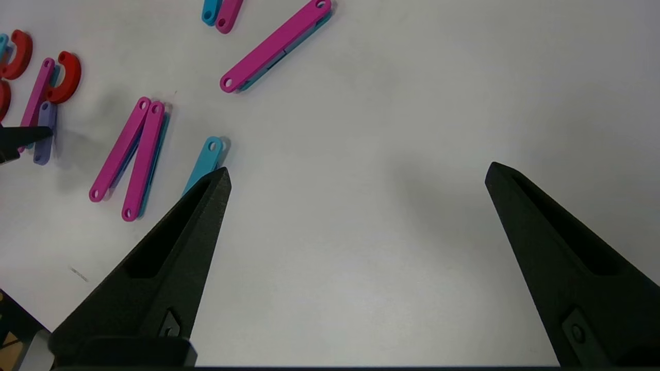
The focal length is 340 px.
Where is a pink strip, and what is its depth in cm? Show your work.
Position in the image: (127, 138)
Endpoints: (93, 201), (148, 99)
Size in pixels = √((148 − 93)² + (201 − 99)²) = 116 px
Actual size ≈ 13.2 cm
Depth = focal length × actual size ÷ size in pixels = 340 × 13.2 ÷ 116 = 38.7 cm
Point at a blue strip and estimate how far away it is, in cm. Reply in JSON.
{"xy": [209, 17], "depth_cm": 35.3}
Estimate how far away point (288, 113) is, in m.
0.309
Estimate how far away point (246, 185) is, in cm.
31.4
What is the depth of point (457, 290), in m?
0.240
